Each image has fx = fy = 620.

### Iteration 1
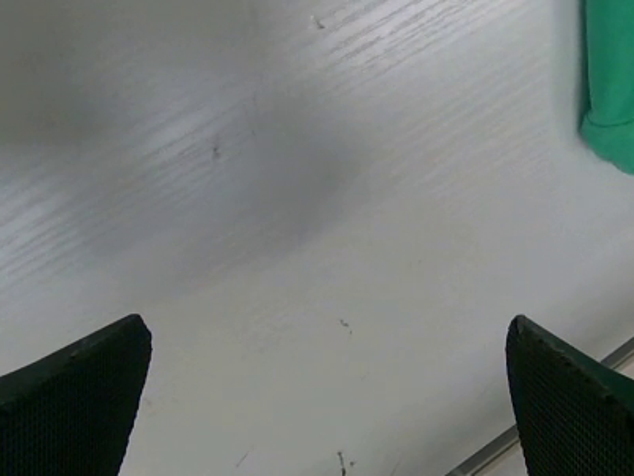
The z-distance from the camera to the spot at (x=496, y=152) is 25.3 centimetres.
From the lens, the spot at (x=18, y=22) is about 15.6 centimetres away.
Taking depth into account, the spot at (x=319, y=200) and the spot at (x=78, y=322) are 9.1 centimetres apart.

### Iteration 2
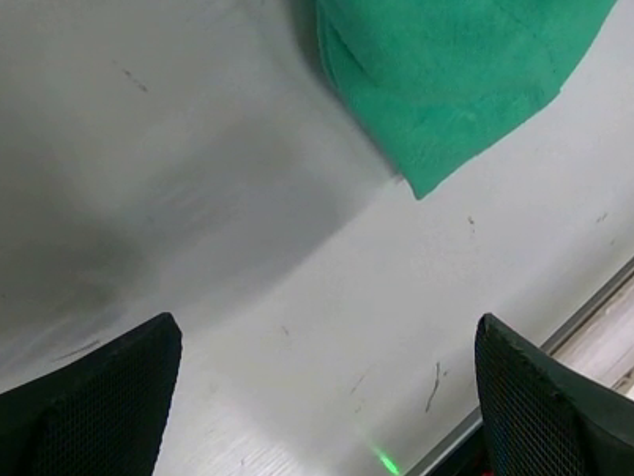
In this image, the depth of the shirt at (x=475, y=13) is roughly 14.1 centimetres.
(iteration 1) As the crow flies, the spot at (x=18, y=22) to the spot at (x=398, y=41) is 11.3 centimetres.
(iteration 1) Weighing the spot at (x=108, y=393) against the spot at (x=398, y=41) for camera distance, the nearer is the spot at (x=108, y=393).
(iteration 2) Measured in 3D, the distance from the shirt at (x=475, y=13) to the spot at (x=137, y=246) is 9.5 centimetres.
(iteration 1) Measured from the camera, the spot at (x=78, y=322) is 20.6 centimetres away.
